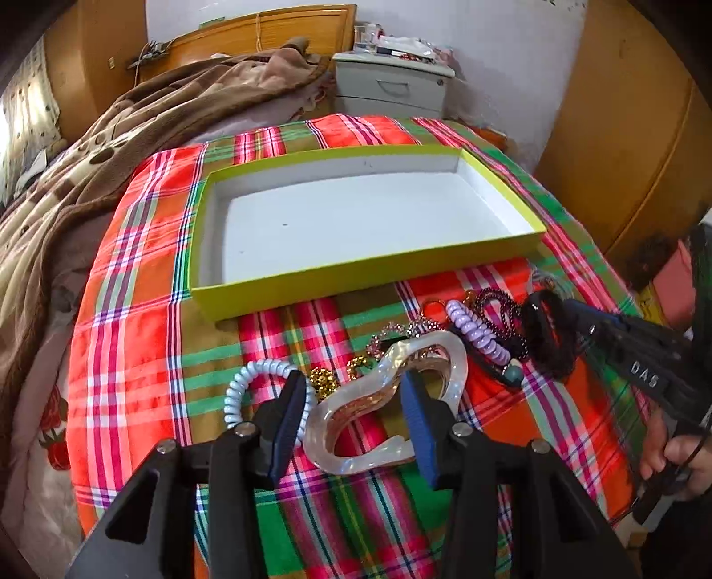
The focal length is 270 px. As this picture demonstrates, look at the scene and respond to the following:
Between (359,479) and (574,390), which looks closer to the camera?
(359,479)

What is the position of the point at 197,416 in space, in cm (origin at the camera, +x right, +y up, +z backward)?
(-9.0, -6.4, -13.1)

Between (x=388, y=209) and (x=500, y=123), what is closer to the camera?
(x=388, y=209)

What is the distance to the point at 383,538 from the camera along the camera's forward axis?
0.102 metres

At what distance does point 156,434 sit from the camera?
0.120 meters

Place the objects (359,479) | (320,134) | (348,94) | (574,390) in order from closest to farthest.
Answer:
1. (359,479)
2. (574,390)
3. (320,134)
4. (348,94)

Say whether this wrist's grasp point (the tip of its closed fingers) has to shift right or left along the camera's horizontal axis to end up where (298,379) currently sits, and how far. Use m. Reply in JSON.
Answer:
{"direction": "left", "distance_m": 0.022}

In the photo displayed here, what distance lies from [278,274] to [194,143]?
18.48 inches

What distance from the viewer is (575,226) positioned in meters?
0.266

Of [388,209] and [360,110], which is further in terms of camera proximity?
[360,110]

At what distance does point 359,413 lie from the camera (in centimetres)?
12.3

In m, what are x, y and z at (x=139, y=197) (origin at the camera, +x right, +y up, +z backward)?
(-0.265, 0.135, -0.244)

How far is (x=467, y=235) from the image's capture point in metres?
0.223

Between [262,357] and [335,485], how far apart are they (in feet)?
0.277

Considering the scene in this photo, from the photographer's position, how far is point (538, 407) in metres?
0.143

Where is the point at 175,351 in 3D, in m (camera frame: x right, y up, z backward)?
(-0.116, -0.029, -0.151)

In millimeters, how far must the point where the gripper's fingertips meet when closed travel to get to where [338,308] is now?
58

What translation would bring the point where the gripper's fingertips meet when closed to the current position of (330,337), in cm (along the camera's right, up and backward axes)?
(-1.3, 1.6, -3.7)

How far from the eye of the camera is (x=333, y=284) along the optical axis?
0.553 feet

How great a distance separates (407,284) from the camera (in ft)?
0.627

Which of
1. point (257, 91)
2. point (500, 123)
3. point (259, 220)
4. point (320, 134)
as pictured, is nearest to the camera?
point (259, 220)

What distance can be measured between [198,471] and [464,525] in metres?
0.075

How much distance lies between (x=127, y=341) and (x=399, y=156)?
30.5cm

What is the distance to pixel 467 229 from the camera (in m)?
0.227

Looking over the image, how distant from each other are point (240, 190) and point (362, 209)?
0.404 ft

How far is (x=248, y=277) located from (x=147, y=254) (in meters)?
0.117

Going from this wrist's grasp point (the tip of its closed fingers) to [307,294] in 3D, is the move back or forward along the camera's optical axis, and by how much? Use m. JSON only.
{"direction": "forward", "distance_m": 0.040}
